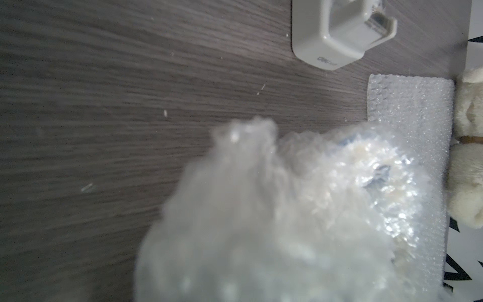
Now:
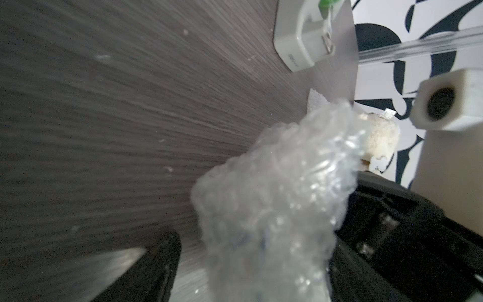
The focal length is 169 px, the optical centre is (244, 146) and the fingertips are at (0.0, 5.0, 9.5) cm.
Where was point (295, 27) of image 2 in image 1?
[318, 26]
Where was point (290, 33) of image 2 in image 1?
[312, 35]
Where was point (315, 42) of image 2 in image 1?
[356, 31]
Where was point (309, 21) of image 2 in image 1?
[339, 5]
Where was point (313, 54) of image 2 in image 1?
[358, 45]
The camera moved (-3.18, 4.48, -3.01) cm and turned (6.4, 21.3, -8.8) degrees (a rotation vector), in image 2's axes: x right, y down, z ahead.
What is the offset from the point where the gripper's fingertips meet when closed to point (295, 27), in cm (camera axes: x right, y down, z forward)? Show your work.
In image 1: (318, 26)
Lens distortion: small, but non-square pixels can throw off triangulation
Depth ≈ 14.4 cm
Right of the camera ≈ 4.3 cm
Down from the camera ≈ -9.5 cm
Offset = (right, down, depth) − fingertips = (4.3, -9.5, 14.4) − (0.0, 5.0, 9.5) = (4.3, -14.5, 4.9) cm
Between the fingers? no
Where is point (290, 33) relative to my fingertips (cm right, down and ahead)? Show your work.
In image 1: (312, 35)
Lens distortion: small, but non-square pixels can throw off triangulation
Depth ≈ 14.6 cm
Right of the camera ≈ 3.9 cm
Down from the camera ≈ -9.1 cm
Offset = (right, down, depth) − fingertips = (3.9, -9.1, 14.6) − (0.0, 5.0, 9.5) = (3.9, -14.1, 5.1) cm
Between the fingers? no
